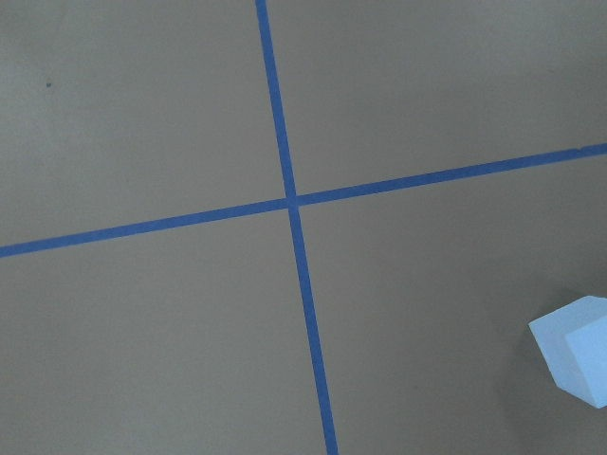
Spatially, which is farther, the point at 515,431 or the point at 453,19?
the point at 453,19

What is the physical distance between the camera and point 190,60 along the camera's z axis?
428 mm

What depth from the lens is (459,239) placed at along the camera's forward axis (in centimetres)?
40.7

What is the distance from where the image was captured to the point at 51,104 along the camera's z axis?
43.0 centimetres

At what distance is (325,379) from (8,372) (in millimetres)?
299

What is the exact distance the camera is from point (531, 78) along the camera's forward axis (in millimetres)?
415

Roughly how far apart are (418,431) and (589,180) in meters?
0.28

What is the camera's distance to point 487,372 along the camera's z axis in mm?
398

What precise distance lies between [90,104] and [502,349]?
452 mm

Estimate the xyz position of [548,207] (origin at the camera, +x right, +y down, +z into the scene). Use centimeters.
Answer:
(22.6, -2.1, 40.6)

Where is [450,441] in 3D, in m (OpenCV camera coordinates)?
(0.132, 0.191, 0.395)

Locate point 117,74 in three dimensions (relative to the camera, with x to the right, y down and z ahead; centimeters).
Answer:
(-18.2, -15.2, 43.0)

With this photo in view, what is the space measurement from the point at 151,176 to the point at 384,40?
259mm

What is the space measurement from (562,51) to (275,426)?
441mm

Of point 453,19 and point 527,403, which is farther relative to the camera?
point 453,19

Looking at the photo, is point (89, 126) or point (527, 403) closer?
point (527, 403)

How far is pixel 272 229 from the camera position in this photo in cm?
41.4

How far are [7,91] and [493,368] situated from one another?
1.754 feet

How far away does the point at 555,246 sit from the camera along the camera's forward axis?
0.40m

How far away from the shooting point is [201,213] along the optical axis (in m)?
0.42

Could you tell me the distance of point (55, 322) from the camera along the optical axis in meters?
0.41
